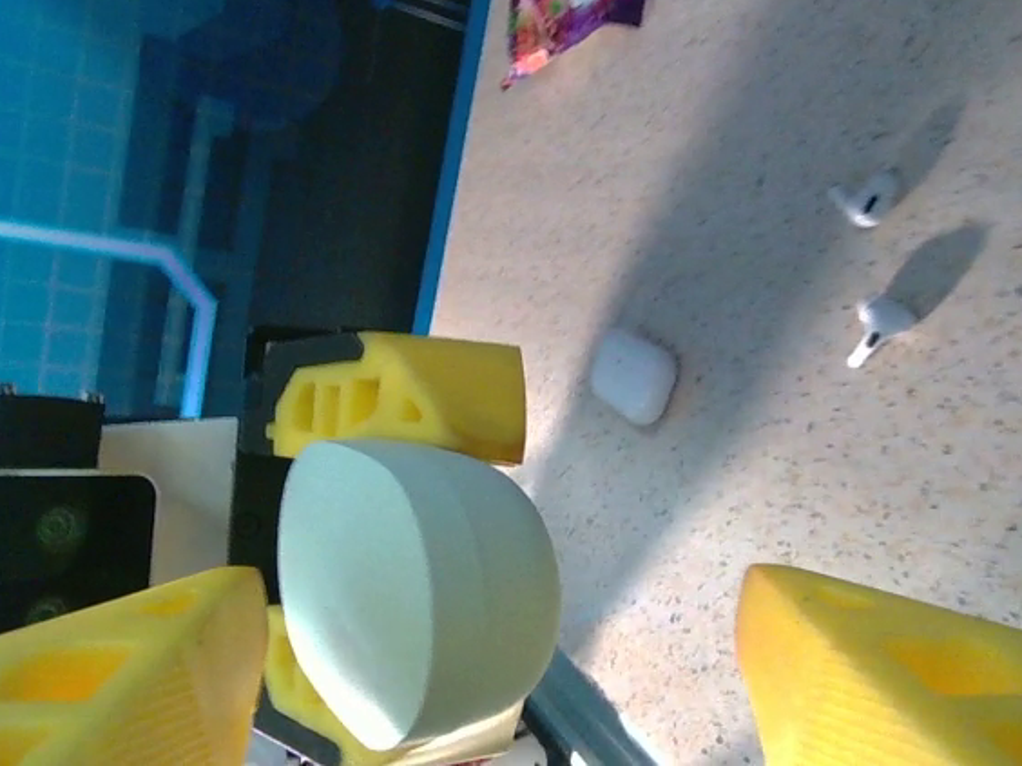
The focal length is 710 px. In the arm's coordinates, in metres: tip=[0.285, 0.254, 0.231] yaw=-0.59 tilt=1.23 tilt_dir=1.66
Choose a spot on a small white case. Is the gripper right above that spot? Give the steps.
Small white case: at (635, 375)
Going straight down, the gripper lands at: (500, 601)
Gap right in the image ≈ -0.206 m (as if seen from straight overhead; perspective puts the point's pixel right of the landing spot)
Gap up in the image ≈ 0.119 m
Image right, in the arm's axes = (cos(yaw), sin(yaw)) = (cos(-0.59), sin(-0.59)) = (0.831, -0.556)
Image up, in the arm's axes = (-sin(yaw), cos(yaw)) = (0.556, 0.831)
Move = gap right × image right + gap up × image up = -0.206 × (0.831, -0.556) + 0.119 × (0.556, 0.831) = (-0.105, 0.213) m
New position = tip + move = (0.285, 0.254) + (-0.105, 0.213) = (0.180, 0.467) m
Length of the move = √((-0.105)² + 0.213²) = 0.237 m
Lined up (within 0.02 m)? 0.237 ≥ 0.02, so no
